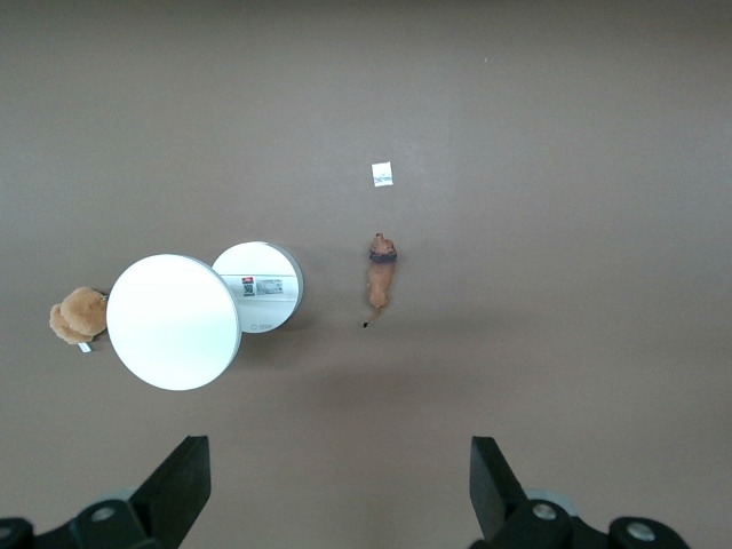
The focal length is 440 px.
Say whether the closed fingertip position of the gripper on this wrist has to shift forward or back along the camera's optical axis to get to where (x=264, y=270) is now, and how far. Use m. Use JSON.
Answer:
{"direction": "forward", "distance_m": 0.408}

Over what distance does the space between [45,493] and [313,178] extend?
1.979 feet

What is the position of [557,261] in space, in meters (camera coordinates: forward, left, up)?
(0.588, -0.250, 0.024)

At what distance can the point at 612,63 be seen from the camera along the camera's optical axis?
21.90 inches

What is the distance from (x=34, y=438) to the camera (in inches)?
24.98

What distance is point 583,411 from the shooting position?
0.611 metres

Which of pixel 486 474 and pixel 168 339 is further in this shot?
pixel 168 339

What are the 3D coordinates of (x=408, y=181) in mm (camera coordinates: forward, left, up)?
(580, -51, 128)

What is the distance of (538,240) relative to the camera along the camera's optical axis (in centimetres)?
58.5

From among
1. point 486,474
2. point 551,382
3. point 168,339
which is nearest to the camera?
point 486,474

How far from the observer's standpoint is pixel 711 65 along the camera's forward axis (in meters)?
0.554

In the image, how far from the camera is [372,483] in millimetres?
631

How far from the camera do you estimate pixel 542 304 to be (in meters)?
0.595

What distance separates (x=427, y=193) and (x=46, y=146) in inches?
20.08

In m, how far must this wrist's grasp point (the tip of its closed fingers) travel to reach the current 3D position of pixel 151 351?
0.272

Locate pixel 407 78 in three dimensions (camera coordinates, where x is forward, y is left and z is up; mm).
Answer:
(564, -49, 257)

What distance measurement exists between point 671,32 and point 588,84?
0.382 ft

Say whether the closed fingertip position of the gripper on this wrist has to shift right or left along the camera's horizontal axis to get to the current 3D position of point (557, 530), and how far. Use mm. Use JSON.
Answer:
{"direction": "right", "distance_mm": 52}

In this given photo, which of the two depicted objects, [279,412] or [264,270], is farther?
[279,412]

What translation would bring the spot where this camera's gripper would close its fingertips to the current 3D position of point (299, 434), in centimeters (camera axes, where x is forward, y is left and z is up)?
(46.0, 8.9, -15.6)

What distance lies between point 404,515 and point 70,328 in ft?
1.724

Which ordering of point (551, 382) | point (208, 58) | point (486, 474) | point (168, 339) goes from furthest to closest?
point (551, 382), point (208, 58), point (168, 339), point (486, 474)

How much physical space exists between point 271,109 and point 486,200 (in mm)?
304

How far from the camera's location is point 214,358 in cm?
37.1

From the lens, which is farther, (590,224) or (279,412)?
(279,412)

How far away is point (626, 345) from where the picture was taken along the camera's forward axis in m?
0.599

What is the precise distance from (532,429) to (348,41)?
1.884 ft
